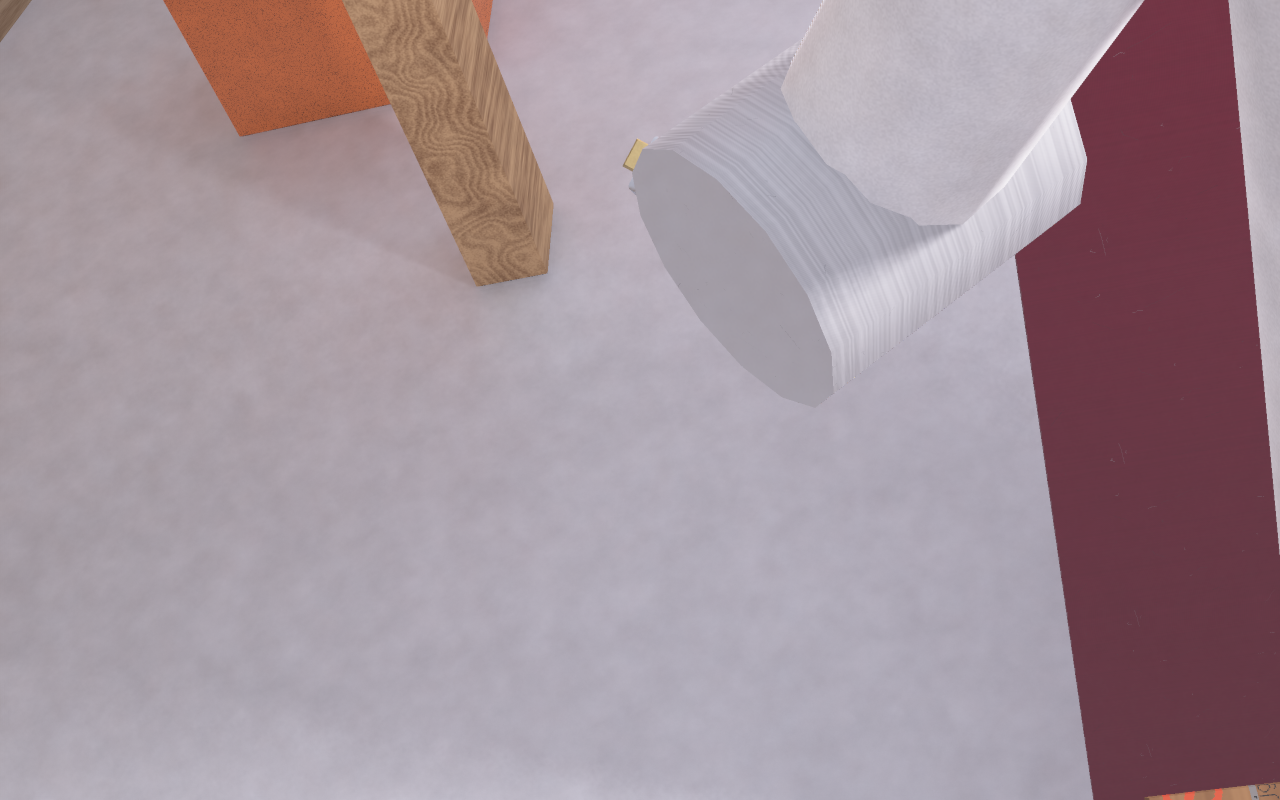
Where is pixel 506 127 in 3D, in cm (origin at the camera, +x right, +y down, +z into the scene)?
(-17.3, -35.3, 212.7)

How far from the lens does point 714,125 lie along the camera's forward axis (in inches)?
14.93

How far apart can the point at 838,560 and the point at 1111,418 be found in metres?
0.749

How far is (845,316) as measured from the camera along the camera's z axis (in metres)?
0.371

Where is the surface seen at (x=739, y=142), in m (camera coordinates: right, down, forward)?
(0.023, -0.058, 0.373)

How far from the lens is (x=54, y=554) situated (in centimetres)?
210.2

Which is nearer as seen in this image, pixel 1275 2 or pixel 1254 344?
pixel 1275 2

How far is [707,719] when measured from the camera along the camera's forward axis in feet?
5.490

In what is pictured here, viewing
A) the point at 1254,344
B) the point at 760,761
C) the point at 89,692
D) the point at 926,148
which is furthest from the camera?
the point at 89,692

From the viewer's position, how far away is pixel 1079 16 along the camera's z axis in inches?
12.53

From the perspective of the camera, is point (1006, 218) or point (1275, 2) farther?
point (1006, 218)

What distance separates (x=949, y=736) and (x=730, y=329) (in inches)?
49.13

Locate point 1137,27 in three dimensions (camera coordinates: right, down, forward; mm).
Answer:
(250, -187, 825)

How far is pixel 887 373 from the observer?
192.6 cm

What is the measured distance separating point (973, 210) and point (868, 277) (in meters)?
0.030

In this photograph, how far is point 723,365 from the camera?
200.8 centimetres

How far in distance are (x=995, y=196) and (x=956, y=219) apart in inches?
0.51

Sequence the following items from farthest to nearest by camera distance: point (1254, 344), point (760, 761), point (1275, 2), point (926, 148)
point (760, 761) > point (1254, 344) > point (926, 148) > point (1275, 2)

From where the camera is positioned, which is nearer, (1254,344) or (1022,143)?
(1022,143)

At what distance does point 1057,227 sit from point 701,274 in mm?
559

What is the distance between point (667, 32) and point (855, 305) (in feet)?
7.278

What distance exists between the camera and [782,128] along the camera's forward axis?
0.372 metres

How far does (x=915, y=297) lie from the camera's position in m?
0.382
